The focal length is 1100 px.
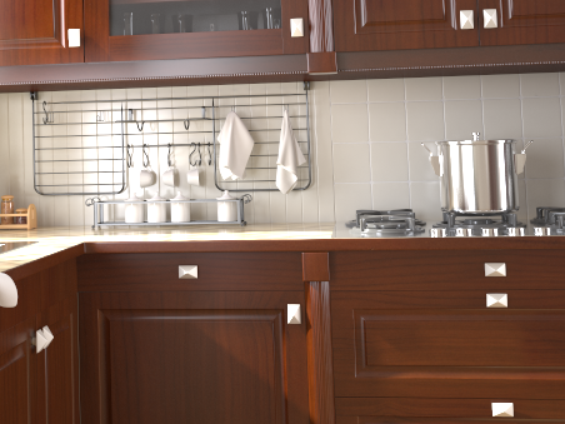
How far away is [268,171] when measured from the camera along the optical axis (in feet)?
11.7

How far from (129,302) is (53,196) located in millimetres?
736

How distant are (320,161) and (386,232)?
57cm

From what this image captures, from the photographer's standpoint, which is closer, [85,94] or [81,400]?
[81,400]

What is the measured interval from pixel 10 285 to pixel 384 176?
1.63m

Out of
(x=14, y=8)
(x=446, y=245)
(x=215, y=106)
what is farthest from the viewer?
(x=215, y=106)

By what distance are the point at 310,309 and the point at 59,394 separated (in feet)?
2.24

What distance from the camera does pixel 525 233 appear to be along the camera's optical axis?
298 cm

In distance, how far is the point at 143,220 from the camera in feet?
11.5

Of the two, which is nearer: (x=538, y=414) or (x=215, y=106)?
(x=538, y=414)

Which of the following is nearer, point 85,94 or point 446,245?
point 446,245

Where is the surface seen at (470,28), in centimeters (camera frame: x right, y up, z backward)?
(51, 50, -303)

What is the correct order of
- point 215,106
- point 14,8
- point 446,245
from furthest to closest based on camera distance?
1. point 215,106
2. point 14,8
3. point 446,245

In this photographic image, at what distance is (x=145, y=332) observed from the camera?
3.04 m

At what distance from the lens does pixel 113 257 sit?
3.03 metres

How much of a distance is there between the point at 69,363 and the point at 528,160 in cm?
153

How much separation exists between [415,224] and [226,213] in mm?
576

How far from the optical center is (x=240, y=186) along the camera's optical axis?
358cm

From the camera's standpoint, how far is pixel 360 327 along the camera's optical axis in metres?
3.00

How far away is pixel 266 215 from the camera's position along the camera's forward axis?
358 centimetres

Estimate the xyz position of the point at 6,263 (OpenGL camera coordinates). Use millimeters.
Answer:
(-616, -117, -2471)

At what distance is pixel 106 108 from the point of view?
3591mm

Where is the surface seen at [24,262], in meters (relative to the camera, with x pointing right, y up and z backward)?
(-0.58, -0.12, -2.49)
